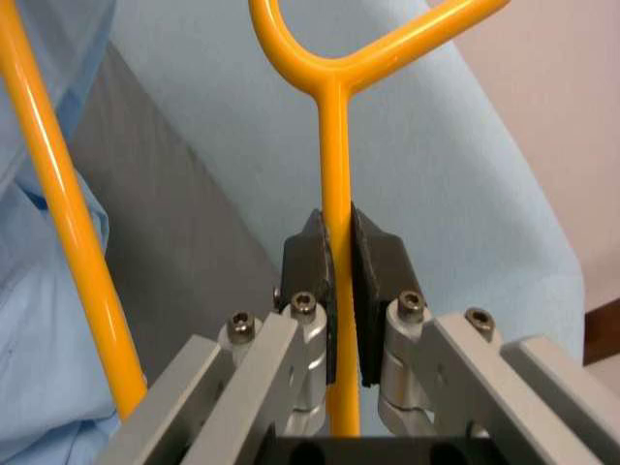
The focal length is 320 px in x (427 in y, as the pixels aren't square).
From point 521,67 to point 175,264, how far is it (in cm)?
56.8

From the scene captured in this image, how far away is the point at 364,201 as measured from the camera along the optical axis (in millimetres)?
488

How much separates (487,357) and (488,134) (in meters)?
0.45

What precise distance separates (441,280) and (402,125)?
18.7 cm

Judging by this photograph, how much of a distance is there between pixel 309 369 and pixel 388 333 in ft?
0.07

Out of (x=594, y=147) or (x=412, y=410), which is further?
(x=594, y=147)

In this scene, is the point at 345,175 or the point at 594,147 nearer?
the point at 345,175

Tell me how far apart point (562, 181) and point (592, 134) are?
6.6 cm

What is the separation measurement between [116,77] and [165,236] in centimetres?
23.5

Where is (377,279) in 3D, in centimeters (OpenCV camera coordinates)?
(2.1, 1.0, 9.5)

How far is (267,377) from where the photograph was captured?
0.210 feet

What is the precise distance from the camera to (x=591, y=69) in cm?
46.6

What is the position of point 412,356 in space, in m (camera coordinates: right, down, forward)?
(0.027, 0.024, 0.082)

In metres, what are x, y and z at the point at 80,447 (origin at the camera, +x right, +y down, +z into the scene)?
(-0.166, 0.117, 0.229)

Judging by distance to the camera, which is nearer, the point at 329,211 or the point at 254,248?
the point at 329,211

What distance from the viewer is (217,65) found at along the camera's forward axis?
1.640 feet

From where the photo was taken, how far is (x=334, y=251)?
121 millimetres

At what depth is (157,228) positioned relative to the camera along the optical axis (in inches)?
16.54

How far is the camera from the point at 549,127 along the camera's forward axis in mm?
511

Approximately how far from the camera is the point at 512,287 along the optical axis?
1.428ft

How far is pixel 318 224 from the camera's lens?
0.12 metres
